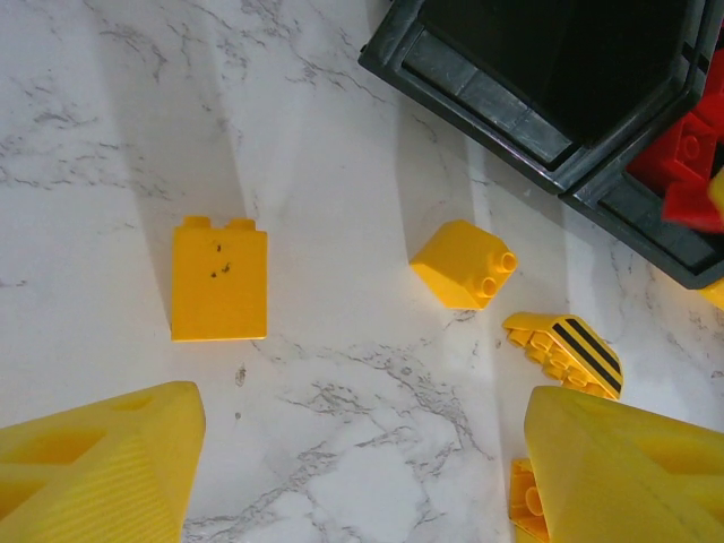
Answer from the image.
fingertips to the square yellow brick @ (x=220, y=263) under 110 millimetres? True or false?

true

